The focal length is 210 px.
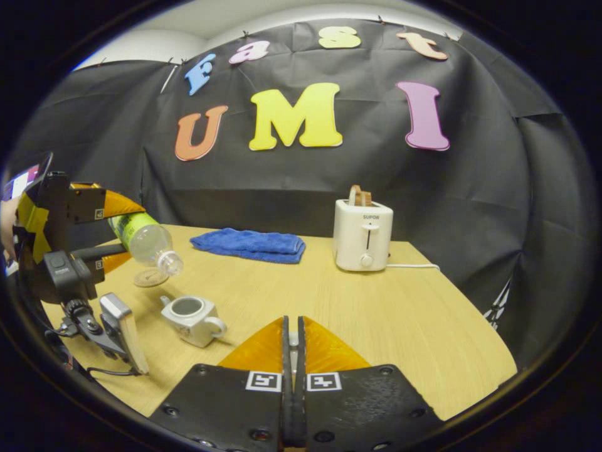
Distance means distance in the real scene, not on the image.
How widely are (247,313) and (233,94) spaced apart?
0.97 m

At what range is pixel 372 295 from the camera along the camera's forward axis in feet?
1.13

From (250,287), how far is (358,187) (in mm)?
390

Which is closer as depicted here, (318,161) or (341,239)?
(341,239)

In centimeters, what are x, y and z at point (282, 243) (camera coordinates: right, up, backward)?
(-5.3, -5.9, -57.3)

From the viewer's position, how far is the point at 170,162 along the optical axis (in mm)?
807

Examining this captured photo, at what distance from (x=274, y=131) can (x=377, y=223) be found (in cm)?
54.8

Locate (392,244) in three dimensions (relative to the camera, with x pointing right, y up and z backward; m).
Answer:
(0.315, -0.070, -0.633)

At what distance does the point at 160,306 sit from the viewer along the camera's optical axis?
26.3 cm

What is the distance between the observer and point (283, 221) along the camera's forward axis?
2.439 ft

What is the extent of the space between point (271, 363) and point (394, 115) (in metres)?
0.72

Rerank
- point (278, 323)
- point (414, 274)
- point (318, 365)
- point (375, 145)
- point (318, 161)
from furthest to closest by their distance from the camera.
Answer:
point (318, 161), point (375, 145), point (414, 274), point (278, 323), point (318, 365)

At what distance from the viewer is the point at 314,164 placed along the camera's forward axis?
2.145ft

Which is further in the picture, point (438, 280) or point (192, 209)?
point (192, 209)

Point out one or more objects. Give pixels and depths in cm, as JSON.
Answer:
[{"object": "coaster", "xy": [150, 277], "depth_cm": 34.7}, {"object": "teapot", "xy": [194, 318], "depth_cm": 18.5}]

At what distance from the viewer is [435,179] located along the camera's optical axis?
1.707 feet

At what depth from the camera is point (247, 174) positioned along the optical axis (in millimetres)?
730

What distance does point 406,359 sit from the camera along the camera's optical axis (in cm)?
17.0
